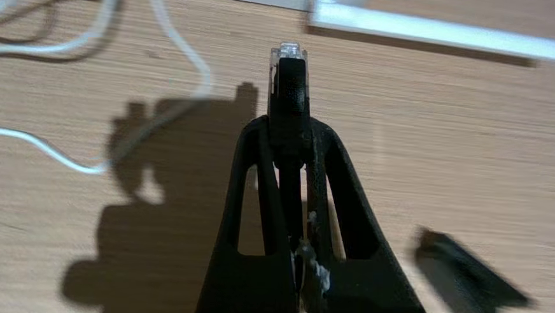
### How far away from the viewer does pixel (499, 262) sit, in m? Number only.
0.23

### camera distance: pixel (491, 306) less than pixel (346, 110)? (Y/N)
Y

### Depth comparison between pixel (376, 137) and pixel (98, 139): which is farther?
pixel (376, 137)

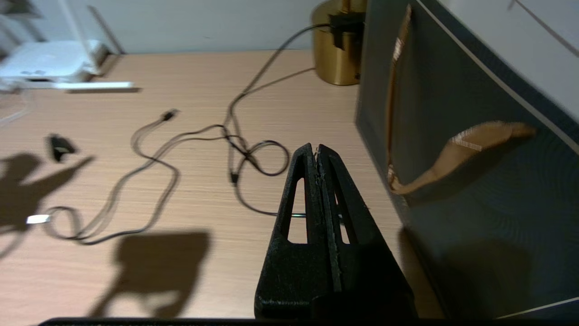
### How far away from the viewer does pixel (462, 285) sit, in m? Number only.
0.28

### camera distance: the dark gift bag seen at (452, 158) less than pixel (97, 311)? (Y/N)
Y

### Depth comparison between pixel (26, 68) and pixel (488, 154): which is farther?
pixel (26, 68)

